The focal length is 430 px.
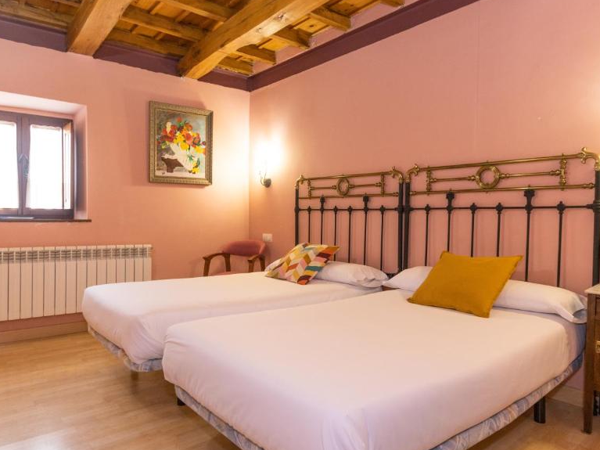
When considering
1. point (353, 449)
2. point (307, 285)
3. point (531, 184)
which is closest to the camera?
point (353, 449)

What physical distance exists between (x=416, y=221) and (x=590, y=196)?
1.20 meters

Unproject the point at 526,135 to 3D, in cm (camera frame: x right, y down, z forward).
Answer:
(143, -57, 271)

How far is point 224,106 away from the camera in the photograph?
4.92 m

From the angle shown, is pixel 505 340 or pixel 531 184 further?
pixel 531 184

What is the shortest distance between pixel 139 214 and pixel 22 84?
145 centimetres

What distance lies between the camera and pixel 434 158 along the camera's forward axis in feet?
10.5

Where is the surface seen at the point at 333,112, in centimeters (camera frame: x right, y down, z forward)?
(32, -104, 403)

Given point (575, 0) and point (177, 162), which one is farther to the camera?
point (177, 162)

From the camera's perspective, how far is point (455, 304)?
7.85 ft

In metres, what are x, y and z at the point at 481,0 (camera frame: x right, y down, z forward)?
(1.22, -1.51, 2.91)

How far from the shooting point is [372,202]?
146 inches

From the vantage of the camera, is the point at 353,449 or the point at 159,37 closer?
the point at 353,449

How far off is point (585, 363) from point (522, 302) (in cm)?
41

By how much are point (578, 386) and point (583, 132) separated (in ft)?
4.89

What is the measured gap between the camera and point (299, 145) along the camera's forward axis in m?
4.43

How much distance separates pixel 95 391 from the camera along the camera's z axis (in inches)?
108

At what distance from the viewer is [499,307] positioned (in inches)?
96.6

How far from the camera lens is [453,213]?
3.11 metres

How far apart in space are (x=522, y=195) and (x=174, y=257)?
3.37 metres

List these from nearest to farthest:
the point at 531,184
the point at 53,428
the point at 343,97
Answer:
the point at 53,428 → the point at 531,184 → the point at 343,97

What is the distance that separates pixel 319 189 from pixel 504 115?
6.01 ft

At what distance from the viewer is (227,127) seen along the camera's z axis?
4938 mm
